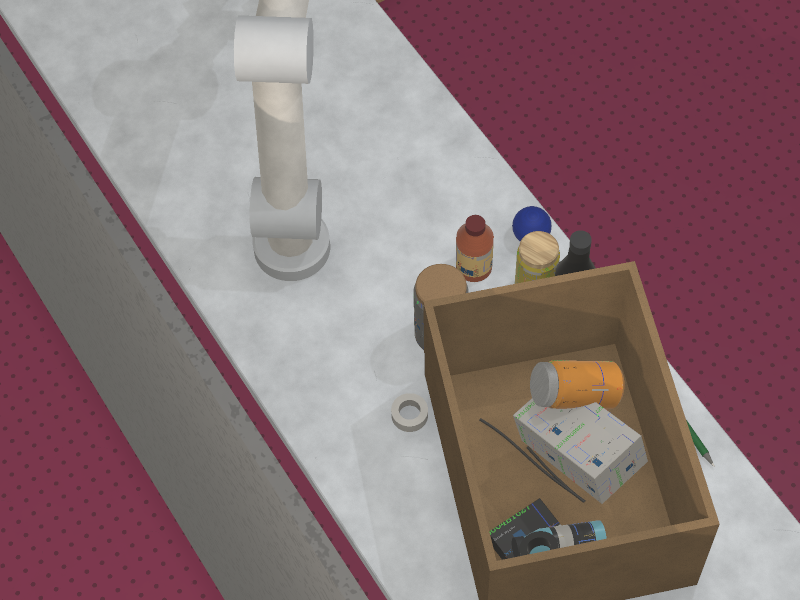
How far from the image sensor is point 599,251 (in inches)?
135.32

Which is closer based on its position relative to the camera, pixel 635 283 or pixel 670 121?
pixel 635 283

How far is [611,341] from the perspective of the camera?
2.52 m

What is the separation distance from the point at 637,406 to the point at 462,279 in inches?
12.45

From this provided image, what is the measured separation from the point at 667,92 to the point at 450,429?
1.56m

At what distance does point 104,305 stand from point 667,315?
4.402ft

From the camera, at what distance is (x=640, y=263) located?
11.224 feet

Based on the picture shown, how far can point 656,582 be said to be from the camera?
230.1cm

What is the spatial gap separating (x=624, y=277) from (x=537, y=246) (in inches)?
6.65

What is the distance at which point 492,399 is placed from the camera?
2.49 meters

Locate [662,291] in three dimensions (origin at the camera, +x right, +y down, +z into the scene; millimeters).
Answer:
(525, -17, 3388)

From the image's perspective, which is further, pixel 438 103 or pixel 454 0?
pixel 454 0

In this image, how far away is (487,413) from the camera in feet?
8.13

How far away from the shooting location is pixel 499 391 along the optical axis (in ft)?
8.19

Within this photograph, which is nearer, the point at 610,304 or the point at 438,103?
the point at 610,304

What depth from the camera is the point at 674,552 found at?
2212 mm

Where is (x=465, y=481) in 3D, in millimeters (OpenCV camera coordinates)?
(86, 238, 2220)
